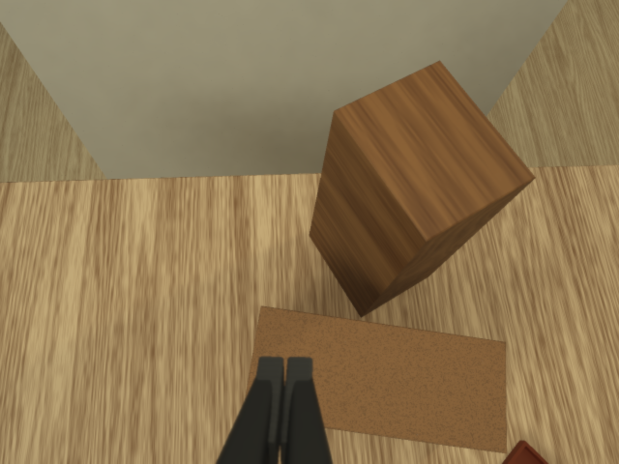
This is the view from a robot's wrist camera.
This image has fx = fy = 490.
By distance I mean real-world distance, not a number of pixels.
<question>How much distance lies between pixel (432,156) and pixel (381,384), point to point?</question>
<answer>around 16 centimeters</answer>
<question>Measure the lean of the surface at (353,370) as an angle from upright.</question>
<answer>around 90 degrees</answer>
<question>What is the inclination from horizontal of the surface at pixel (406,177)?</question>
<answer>around 0 degrees</answer>
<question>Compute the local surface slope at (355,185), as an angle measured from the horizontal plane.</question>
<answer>around 90 degrees</answer>
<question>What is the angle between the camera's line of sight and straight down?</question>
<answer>around 21 degrees</answer>
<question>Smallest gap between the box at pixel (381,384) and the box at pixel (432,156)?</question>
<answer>around 3 centimeters</answer>
